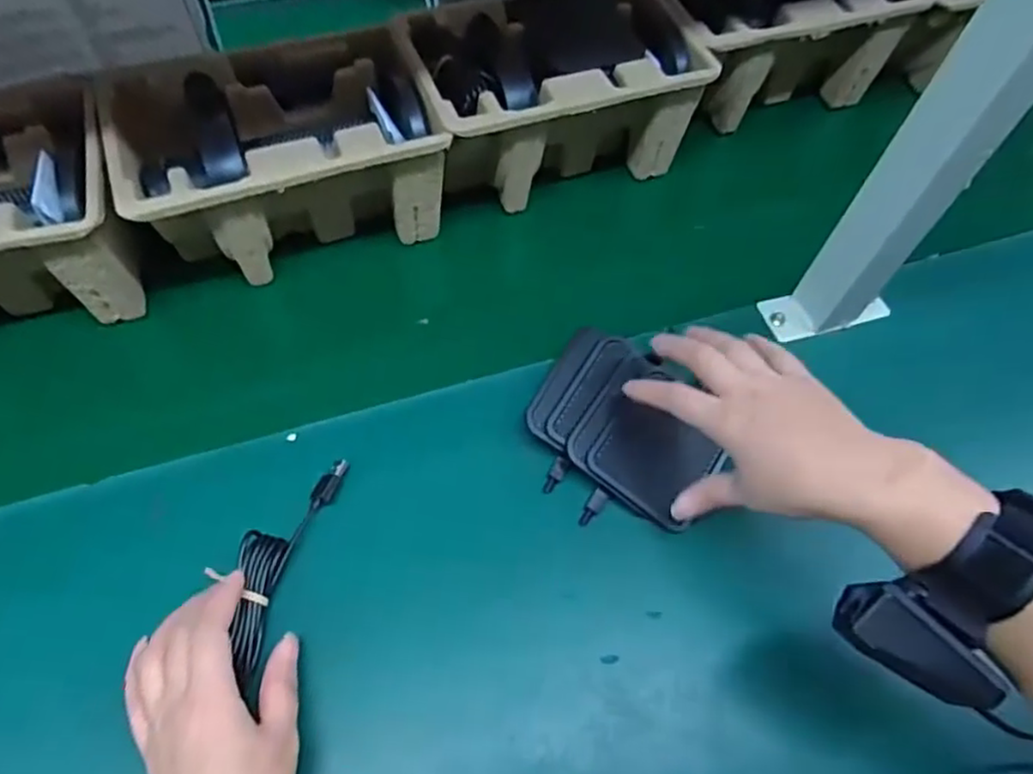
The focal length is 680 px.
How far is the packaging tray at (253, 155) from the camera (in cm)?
51.0
